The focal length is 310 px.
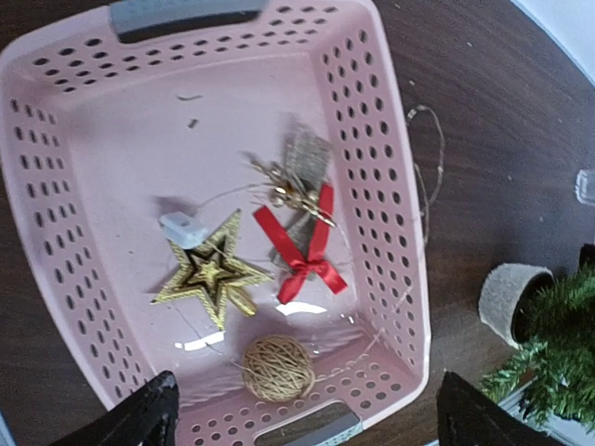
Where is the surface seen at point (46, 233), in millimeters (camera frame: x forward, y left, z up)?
(120, 130, -1)

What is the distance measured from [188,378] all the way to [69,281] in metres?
0.14

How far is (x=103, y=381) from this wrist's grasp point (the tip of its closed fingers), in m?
0.12

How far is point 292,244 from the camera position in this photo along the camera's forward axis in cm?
23.4

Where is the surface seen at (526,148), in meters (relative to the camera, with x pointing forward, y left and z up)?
(0.361, -0.316, 0.120)

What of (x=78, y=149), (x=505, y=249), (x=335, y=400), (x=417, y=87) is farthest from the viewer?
(x=505, y=249)

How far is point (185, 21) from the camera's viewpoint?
0.424 feet

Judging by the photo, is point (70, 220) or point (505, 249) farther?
point (505, 249)

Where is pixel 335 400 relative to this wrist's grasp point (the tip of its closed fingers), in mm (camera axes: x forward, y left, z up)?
(134, -22, -83)

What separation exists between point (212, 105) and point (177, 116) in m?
0.03

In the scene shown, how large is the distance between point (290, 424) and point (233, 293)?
0.11 metres

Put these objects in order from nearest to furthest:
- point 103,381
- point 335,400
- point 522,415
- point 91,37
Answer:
1. point 91,37
2. point 103,381
3. point 335,400
4. point 522,415

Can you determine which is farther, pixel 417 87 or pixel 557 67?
pixel 557 67

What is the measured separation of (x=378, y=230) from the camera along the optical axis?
22.0cm

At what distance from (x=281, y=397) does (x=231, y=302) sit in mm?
80

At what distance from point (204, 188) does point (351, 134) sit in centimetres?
11.0

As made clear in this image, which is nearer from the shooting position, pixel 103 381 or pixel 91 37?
pixel 91 37

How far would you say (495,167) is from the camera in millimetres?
334

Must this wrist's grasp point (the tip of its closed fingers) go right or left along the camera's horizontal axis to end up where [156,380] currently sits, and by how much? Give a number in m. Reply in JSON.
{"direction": "left", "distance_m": 0.047}

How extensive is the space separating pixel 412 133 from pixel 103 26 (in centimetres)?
25.9

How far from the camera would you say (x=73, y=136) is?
0.16 m

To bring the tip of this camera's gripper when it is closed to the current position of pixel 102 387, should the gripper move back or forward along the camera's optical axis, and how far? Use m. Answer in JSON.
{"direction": "forward", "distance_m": 0.035}

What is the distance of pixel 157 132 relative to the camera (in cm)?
18.9

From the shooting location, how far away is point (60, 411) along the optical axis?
0.613 feet

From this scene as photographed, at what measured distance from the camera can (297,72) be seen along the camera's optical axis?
218 millimetres

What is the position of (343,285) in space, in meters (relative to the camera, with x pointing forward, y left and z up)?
(0.254, -0.031, -0.044)

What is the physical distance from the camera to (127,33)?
118 millimetres
